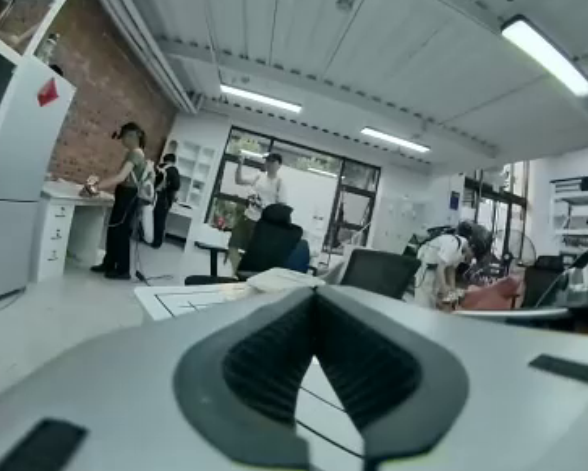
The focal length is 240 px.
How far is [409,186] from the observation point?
4380mm

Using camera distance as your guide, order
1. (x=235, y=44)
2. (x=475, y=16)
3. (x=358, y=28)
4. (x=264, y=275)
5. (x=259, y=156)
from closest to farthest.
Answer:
(x=264, y=275) → (x=475, y=16) → (x=358, y=28) → (x=235, y=44) → (x=259, y=156)

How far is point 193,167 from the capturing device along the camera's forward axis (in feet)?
13.165

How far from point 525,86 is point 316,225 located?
372.3 cm

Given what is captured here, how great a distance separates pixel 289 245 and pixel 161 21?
293.0cm

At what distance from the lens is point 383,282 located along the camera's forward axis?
153.4 centimetres

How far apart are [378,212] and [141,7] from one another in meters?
4.750

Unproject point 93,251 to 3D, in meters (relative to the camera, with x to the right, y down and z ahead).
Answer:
(-2.059, 0.275, 2.224)

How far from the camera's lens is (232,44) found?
2.284 metres

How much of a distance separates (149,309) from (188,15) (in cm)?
290.1

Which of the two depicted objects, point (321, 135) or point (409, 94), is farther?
point (321, 135)

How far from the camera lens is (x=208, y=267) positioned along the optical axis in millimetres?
3436

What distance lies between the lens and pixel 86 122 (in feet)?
6.611

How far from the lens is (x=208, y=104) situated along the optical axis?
390.4 centimetres

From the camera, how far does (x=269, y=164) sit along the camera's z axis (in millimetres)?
2680

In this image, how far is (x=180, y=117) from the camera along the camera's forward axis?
389.1cm

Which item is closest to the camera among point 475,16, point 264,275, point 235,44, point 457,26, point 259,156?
point 264,275

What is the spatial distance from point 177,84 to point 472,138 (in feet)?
15.234

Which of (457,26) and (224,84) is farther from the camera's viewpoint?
(224,84)

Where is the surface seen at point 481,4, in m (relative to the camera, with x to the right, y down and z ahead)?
(1.386, -1.585, 0.954)

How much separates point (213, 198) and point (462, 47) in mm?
4262

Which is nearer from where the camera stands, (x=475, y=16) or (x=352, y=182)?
(x=475, y=16)

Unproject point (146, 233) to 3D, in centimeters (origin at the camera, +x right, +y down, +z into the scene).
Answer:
(-144.2, 4.0, 227.3)
